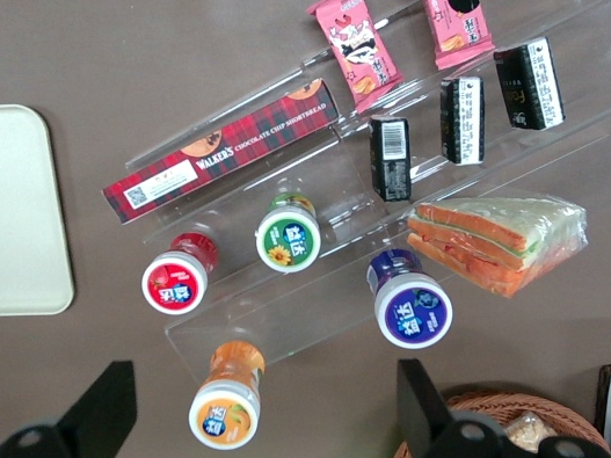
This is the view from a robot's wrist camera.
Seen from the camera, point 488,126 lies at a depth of 51.8 cm.
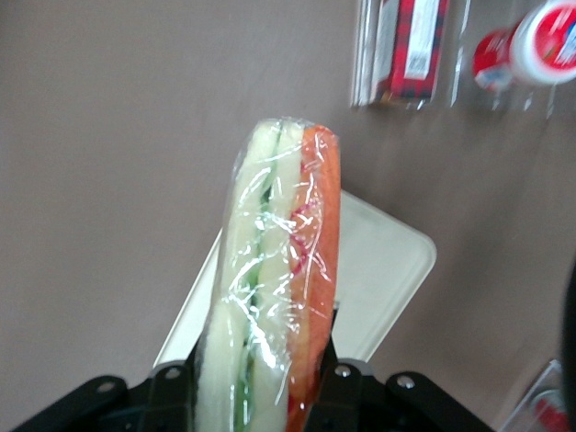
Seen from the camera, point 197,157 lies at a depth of 44.6 cm.
